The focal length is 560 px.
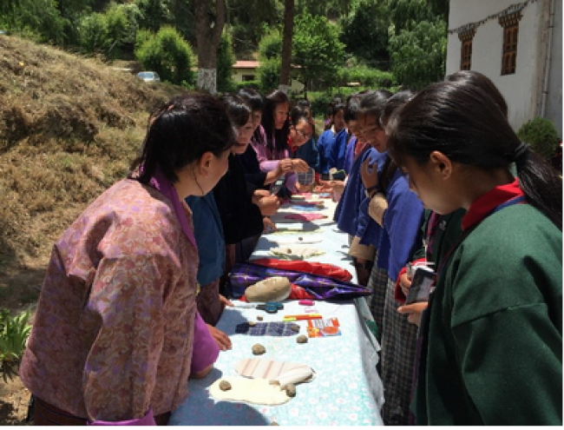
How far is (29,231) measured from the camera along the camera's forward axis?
20.5ft

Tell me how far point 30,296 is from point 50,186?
2430 millimetres

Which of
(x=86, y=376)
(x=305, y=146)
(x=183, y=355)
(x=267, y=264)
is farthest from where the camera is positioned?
(x=305, y=146)

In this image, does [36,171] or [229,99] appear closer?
[229,99]

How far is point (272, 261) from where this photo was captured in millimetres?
2914

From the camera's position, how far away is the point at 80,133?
8.48 meters

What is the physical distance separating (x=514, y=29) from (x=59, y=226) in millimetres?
9147

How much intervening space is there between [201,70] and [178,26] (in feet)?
77.2

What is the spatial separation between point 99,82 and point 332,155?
230 inches

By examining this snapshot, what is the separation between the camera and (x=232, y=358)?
193 centimetres

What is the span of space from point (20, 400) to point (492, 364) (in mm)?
3156

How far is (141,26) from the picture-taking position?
36.6 metres

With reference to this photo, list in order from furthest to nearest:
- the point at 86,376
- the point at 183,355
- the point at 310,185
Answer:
the point at 310,185 > the point at 183,355 > the point at 86,376

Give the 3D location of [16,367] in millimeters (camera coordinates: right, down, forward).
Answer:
(-1546, 888, 3270)

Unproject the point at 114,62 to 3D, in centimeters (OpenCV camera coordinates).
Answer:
(-592, -541, 1994)

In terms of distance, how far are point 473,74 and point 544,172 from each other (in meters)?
1.14

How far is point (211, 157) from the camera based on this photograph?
1376 mm

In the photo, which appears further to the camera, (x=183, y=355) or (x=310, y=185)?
(x=310, y=185)

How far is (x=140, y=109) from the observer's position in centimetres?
1095

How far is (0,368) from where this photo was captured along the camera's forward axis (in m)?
3.14

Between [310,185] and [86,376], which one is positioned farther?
[310,185]

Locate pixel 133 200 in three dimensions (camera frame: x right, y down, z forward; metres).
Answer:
(-0.31, -0.03, 1.17)

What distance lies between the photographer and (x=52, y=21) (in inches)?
596
